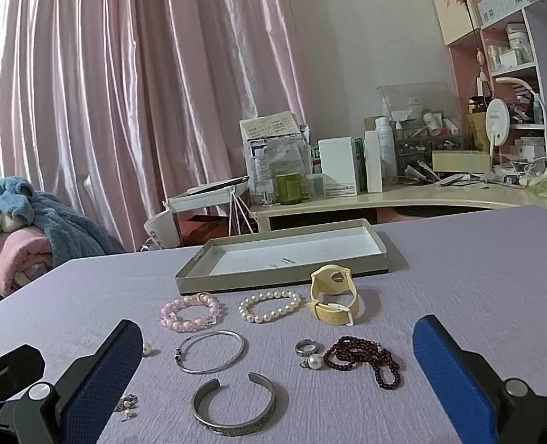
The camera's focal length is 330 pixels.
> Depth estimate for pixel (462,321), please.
272 millimetres
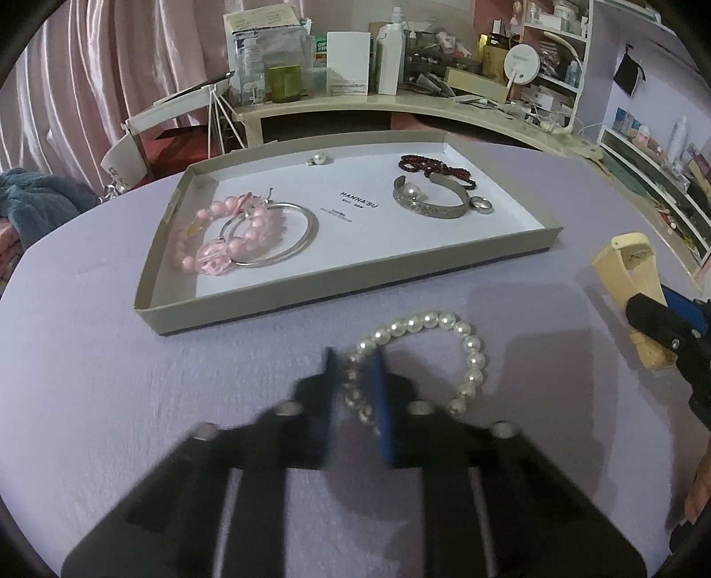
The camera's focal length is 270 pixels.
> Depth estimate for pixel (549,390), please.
117 millimetres
